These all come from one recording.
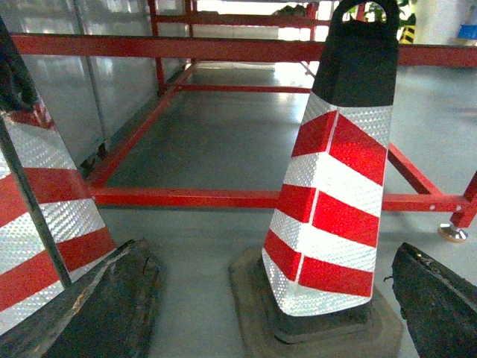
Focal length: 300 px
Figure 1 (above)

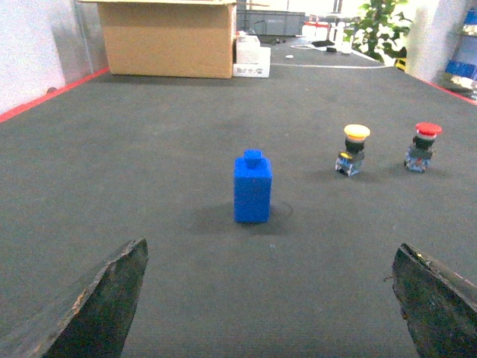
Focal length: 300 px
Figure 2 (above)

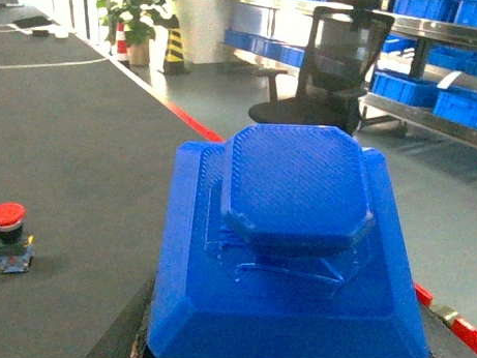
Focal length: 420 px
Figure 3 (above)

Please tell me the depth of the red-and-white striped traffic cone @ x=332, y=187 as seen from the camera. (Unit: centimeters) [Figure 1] 48.9 cm.
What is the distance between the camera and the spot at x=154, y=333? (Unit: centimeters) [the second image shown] 27.5 cm.
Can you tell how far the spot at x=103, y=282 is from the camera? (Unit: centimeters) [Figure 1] 7.6 cm.
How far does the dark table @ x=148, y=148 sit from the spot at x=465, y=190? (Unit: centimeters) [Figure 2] 56.3 cm.
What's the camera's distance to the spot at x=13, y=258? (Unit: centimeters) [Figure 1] 43.9 cm.
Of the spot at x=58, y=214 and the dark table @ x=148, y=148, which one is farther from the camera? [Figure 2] The dark table @ x=148, y=148.
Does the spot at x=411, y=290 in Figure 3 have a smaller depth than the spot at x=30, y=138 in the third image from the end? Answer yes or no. Yes.
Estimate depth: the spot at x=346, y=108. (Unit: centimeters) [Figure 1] 44.0 cm.
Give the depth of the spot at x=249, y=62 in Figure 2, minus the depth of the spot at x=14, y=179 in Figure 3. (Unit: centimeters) 46.8 cm.
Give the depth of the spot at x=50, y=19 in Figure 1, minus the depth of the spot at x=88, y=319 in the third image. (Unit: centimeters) 47.6 cm.
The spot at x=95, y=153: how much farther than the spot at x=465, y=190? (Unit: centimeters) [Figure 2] 8.9 cm.
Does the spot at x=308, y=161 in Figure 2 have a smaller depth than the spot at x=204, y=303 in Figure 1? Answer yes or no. Yes.
